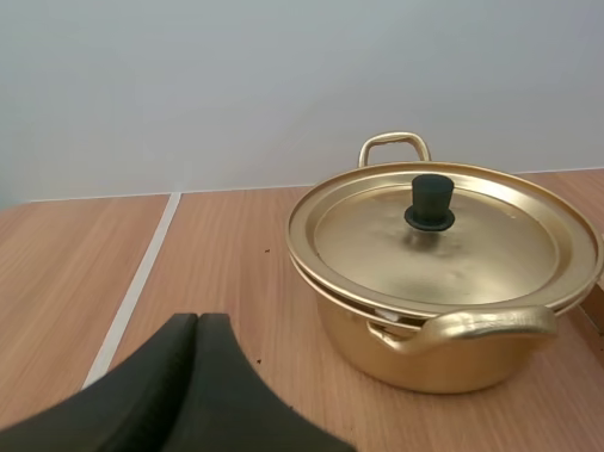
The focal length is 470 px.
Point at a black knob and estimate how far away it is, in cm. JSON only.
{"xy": [430, 215], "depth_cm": 26.3}
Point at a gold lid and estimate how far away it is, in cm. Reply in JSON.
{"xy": [518, 247], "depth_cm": 25.0}
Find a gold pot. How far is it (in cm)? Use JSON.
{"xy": [444, 268], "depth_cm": 23.7}
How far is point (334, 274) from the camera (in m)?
0.245
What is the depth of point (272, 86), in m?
0.444
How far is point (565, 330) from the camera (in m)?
0.287
